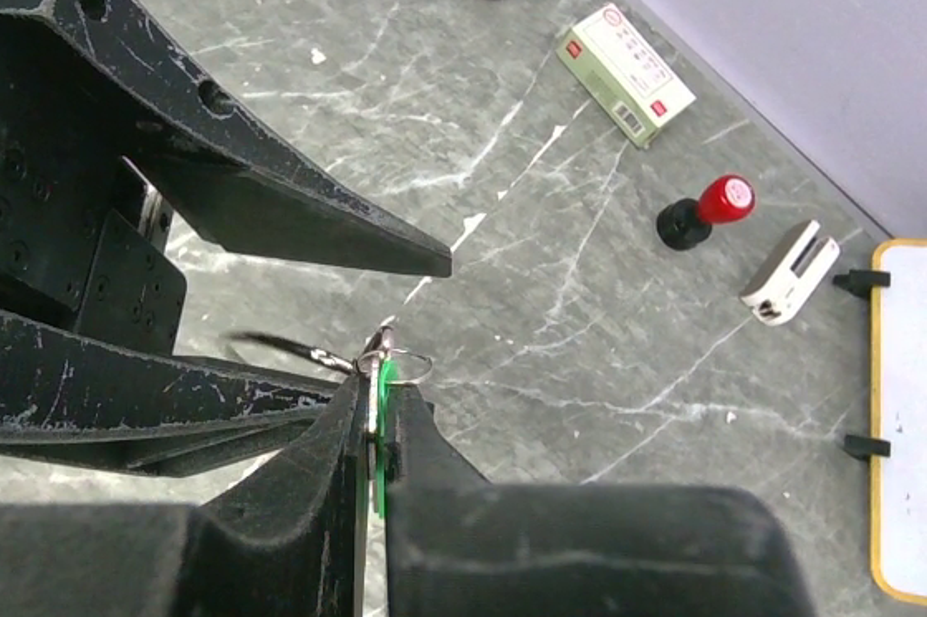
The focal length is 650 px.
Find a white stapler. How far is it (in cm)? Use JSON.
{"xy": [803, 258], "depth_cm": 54.9}
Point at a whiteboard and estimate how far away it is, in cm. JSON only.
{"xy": [899, 305], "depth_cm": 54.9}
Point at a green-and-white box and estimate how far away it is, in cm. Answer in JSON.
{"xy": [605, 52], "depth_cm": 53.7}
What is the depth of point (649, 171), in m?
0.564
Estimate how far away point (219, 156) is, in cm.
14.9
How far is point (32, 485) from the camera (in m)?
0.389
